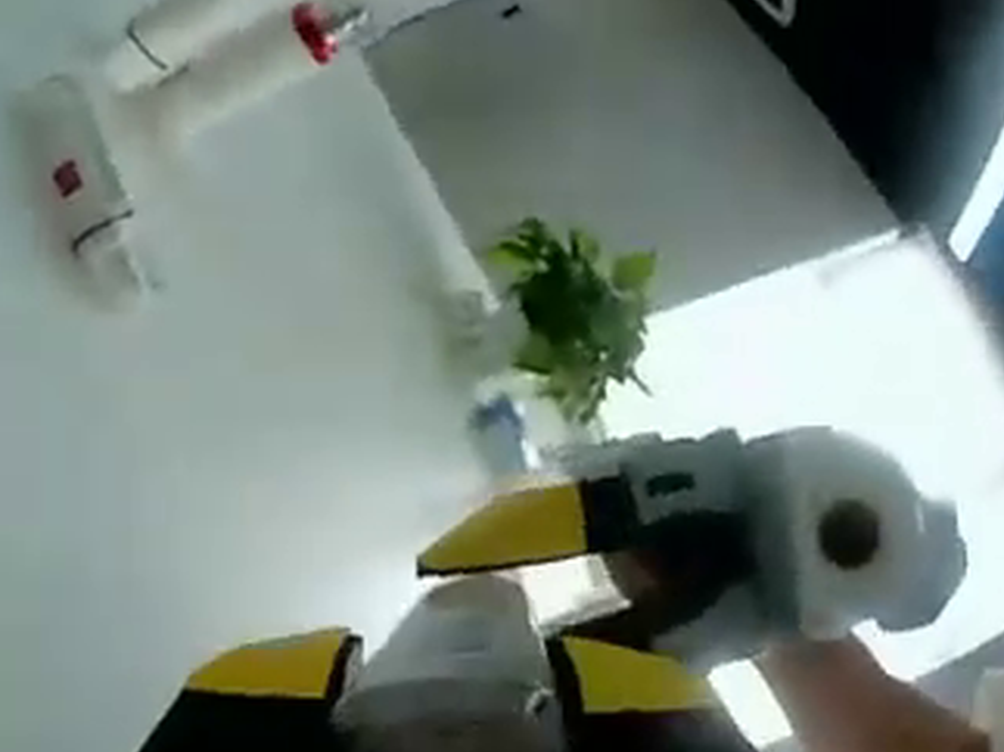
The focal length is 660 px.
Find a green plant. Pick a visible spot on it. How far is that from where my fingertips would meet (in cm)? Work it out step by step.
Where the fingertips would meet: pixel (450, 595), depth ≈ 12.4 cm
Green plant: pixel (579, 306), depth ≈ 113.1 cm
Forward = object depth - fingertip depth = 113.1 - 12.4 = 100.7 cm
Right of the fingertips ≈ 20.6 cm
Down from the fingertips ≈ -11.4 cm
Straight-line distance = √(forward² + right² + down²) = √(100.7² + 20.6² + (-11.4)²) = 103.4 cm
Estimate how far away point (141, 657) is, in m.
0.23
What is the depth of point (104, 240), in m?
0.28
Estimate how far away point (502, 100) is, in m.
3.16
